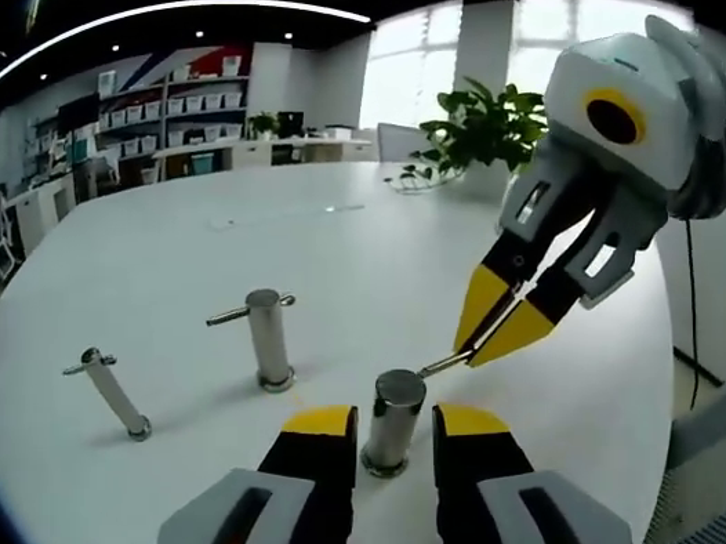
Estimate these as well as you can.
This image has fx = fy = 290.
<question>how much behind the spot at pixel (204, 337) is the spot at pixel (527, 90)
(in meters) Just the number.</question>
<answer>1.741</answer>
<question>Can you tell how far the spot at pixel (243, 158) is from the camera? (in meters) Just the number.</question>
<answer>2.476</answer>
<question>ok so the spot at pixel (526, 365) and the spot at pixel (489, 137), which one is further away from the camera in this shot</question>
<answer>spot at pixel (489, 137)</answer>
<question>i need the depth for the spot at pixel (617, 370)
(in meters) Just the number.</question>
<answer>0.187</answer>
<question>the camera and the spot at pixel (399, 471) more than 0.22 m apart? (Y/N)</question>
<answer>N</answer>
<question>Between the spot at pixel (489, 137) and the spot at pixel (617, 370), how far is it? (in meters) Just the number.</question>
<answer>0.668</answer>
